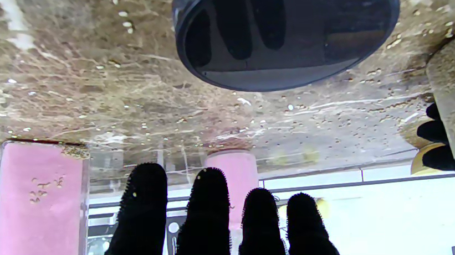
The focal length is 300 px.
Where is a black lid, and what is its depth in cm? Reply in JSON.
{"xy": [287, 0], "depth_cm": 9.9}
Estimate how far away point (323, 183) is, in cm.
69.1
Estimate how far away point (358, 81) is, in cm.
19.9
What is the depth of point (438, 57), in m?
0.172
